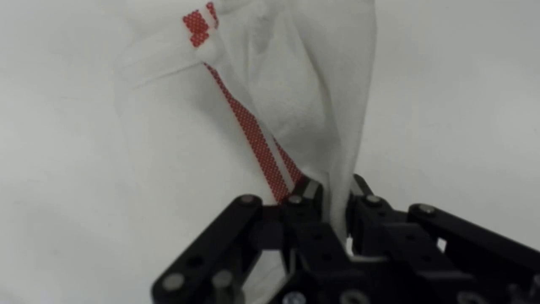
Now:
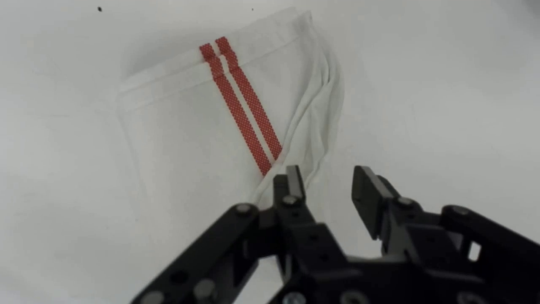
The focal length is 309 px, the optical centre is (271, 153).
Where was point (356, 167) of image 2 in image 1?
moved
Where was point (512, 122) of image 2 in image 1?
out of view
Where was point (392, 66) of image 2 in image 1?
[436, 59]
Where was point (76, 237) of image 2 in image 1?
[78, 230]
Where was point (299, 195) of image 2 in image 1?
on the gripper
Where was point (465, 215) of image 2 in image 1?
on the gripper
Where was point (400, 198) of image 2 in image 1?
on the gripper
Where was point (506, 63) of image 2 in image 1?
out of view
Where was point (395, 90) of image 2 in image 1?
[438, 86]
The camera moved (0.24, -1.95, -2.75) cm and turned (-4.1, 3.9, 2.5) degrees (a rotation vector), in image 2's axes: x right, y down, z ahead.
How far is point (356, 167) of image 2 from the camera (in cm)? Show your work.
Match in image 1: it moved, so can't triangulate
Depth by eye ≈ 17.1 cm
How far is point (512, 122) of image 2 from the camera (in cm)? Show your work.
Match in image 1: out of view, so can't triangulate
Depth by eye ≈ 31.0 cm
